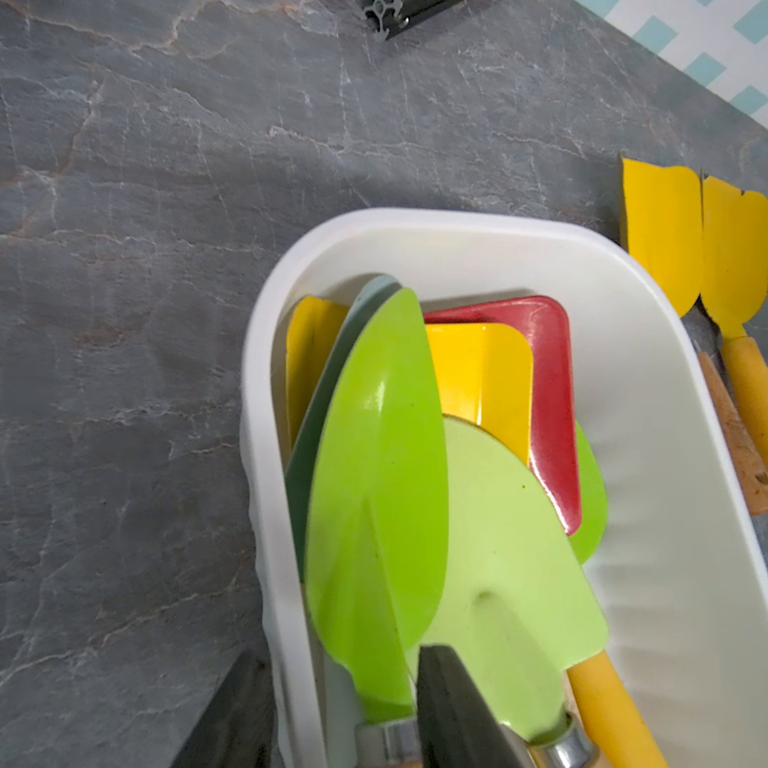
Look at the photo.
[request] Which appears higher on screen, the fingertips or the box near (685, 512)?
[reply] The box near (685, 512).
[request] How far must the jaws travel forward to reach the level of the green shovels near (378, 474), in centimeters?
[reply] 5.0 cm.
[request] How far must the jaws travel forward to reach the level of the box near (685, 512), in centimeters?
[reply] 8.5 cm.
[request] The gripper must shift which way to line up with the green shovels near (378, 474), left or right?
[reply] Right.
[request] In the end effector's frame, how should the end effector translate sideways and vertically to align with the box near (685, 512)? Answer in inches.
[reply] 5.3 in to the right; 1.1 in down.
